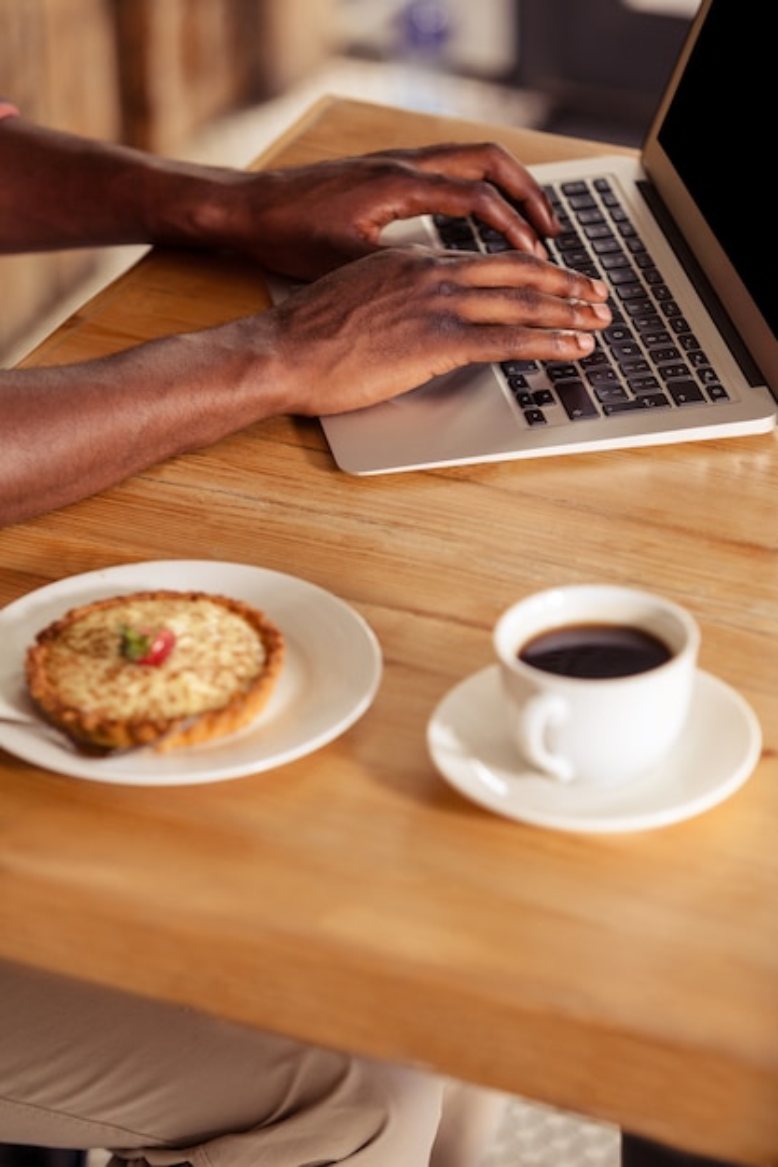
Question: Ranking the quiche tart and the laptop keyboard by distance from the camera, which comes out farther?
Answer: laptop keyboard

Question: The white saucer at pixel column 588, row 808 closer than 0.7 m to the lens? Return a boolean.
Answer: False

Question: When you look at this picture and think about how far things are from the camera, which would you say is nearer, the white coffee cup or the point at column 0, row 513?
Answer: white coffee cup

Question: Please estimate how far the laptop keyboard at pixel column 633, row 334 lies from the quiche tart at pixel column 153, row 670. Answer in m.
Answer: 0.46

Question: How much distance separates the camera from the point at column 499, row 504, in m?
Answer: 1.42

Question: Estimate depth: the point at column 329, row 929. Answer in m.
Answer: 1.13

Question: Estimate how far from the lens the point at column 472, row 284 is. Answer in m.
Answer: 1.50

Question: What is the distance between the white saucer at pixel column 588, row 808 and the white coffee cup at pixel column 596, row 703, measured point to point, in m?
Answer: 0.05

